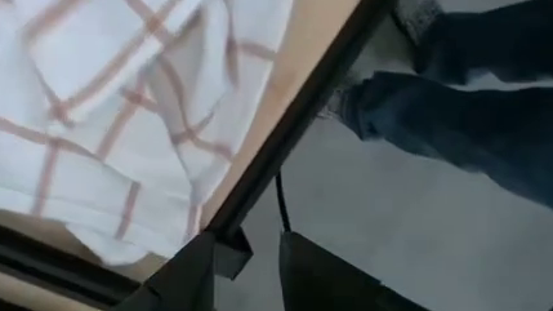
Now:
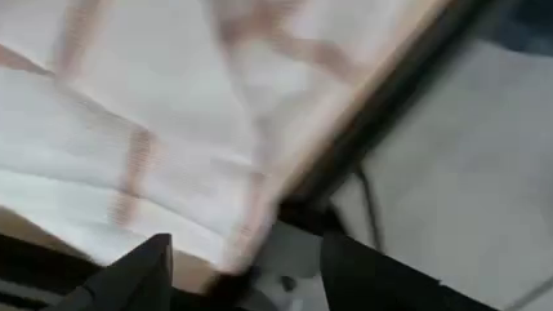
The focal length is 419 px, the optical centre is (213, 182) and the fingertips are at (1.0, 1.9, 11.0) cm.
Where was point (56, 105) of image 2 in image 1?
[97, 171]
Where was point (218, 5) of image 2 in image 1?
[171, 128]
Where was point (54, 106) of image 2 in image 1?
[96, 171]
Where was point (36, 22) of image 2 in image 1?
[93, 134]
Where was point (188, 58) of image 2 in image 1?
[158, 150]
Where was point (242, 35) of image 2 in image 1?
[182, 140]
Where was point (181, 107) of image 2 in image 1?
[154, 172]
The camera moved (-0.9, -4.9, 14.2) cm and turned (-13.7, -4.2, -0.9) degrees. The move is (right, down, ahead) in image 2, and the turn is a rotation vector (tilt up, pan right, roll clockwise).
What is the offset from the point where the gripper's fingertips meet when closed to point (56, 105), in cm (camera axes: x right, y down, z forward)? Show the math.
In image 1: (97, 171)
Lens distortion: small
Without the rotation = (97, 171) rotated by (13.7, 4.2, 0.9) degrees = (127, 68)
Shift in x = 127 - 56 = 71 px
Pixels from centre = 127 - 213 = -86 px
Depth = (focal length · move right - pixels from centre · move ahead) / shift = (419 · (-0.9) - (-86) · 14.2) / 71 = (-377.1 - (-1221.2)) / 71 = 844.1 / 71 = 11.9 cm
Right of the camera = (x - centre x) · depth / focal length = (56 - 213) · 11.9 / 419 = -4.5 cm
Down from the camera = (y - centre y) · depth / focal length = (105 - 182) · 11.9 / 419 = -2.2 cm
Offset = (right, down, depth) - fingertips = (-4.5, -2.2, 11.9) - (1.0, 1.9, 11.0) = (-5.5, -4.1, 0.9) cm
Is that point where the fingertips would close? no
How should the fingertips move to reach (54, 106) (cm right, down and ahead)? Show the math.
In image 1: (96, 171)
Lens distortion: small
Without the rotation = (96, 171) rotated by (13.7, 4.2, 0.9) degrees = (126, 68)
Shift in x = 126 - 54 = 72 px
Pixels from centre = 126 - 213 = -87 px
Depth = (focal length · move right - pixels from centre · move ahead) / shift = (419 · (-0.9) - (-87) · 14.2) / 72 = (-377.1 - (-1235.4)) / 72 = 858.3 / 72 = 11.9 cm
Right of the camera = (x - centre x) · depth / focal length = (54 - 213) · 11.9 / 419 = -4.5 cm
Down from the camera = (y - centre y) · depth / focal length = (106 - 182) · 11.9 / 419 = -2.2 cm
Offset = (right, down, depth) - fingertips = (-4.5, -2.2, 11.9) - (1.0, 1.9, 11.0) = (-5.5, -4.1, 0.9) cm
Is that point where the fingertips would close? no
